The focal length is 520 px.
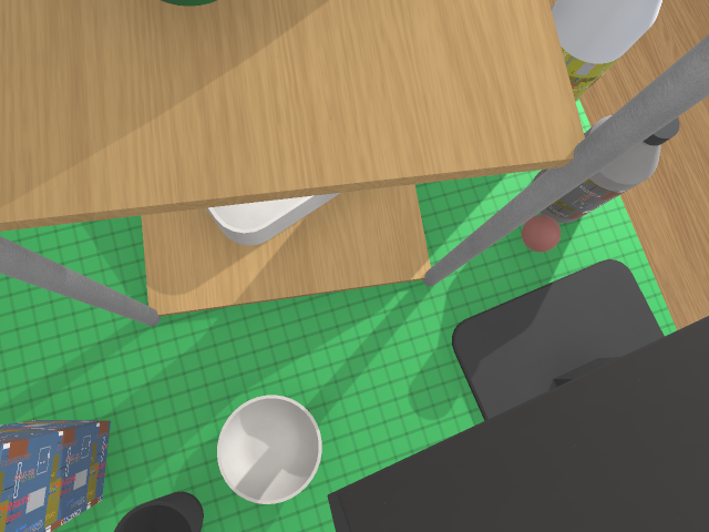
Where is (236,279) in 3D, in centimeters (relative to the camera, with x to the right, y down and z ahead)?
(-11.8, 1.4, 51.8)

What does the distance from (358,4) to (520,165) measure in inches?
4.36

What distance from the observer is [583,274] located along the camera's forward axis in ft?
1.832

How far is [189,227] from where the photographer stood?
52.4 cm

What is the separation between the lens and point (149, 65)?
0.234 metres

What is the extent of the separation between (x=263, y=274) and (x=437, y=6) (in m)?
0.328

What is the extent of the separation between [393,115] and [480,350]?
346mm

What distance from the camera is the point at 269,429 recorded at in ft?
1.631

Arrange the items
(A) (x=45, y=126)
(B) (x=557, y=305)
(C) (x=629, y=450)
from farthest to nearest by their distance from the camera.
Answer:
1. (B) (x=557, y=305)
2. (C) (x=629, y=450)
3. (A) (x=45, y=126)

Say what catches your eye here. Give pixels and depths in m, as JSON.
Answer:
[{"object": "monitor", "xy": [566, 437], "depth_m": 0.300}, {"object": "bowl", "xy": [269, 449], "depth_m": 0.493}, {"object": "ball", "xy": [541, 233], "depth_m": 0.534}]

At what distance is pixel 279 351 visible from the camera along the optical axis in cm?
51.8

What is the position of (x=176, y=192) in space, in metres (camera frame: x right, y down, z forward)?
(-0.077, -0.032, 0.222)

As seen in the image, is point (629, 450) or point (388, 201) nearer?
point (629, 450)

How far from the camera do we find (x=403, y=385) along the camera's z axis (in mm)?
523

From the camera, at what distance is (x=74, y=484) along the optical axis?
0.413m

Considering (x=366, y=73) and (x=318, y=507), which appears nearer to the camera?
(x=366, y=73)

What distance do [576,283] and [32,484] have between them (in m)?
0.517

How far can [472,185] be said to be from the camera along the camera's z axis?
57.8 cm
